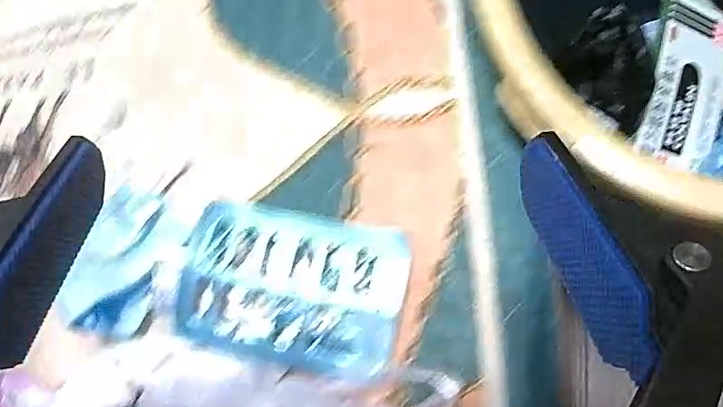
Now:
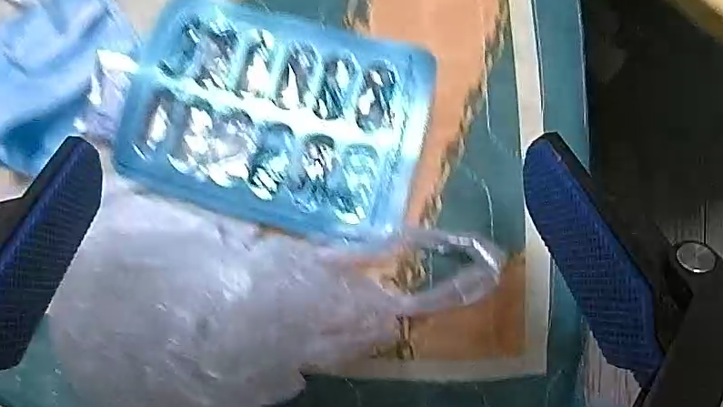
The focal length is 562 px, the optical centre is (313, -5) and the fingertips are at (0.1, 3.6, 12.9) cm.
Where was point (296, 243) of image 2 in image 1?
[309, 381]
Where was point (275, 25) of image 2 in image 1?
[286, 220]
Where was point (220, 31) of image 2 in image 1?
[245, 229]
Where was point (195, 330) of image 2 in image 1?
out of view
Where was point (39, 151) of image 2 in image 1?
[119, 320]
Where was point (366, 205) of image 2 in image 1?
[360, 352]
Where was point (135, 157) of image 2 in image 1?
[188, 324]
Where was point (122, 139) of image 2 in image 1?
[179, 310]
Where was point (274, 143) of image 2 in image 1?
[290, 310]
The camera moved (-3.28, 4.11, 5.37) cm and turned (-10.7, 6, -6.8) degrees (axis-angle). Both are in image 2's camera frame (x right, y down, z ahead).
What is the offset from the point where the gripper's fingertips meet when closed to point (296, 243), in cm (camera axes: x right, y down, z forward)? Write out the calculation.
Match in image 1: (309, 381)
Lens distortion: too large to triangulate
Depth ≈ 15.2 cm
Right of the camera ≈ -0.5 cm
Down from the camera ≈ 7.2 cm
From the fingertips = (right, down, depth) - fingertips = (-0.5, 7.2, 15.2) - (0.1, 3.6, 12.9) = (-0.6, 3.6, 2.3) cm
Between the fingers? no
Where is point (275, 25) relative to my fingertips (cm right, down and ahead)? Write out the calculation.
Match in image 1: (286, 220)
Lens distortion: too large to triangulate
Depth ≈ 18.4 cm
Right of the camera = (x - centre x) · depth / focal length = (275 - 313) · 18.4 / 562 = -1.2 cm
Down from the camera = (y - centre y) · depth / focal length = (25 - (-5)) · 18.4 / 562 = 1.0 cm
From the fingertips = (right, down, depth) - fingertips = (-1.2, 1.0, 18.4) - (0.1, 3.6, 12.9) = (-1.3, -2.6, 5.5) cm
Between the fingers? no
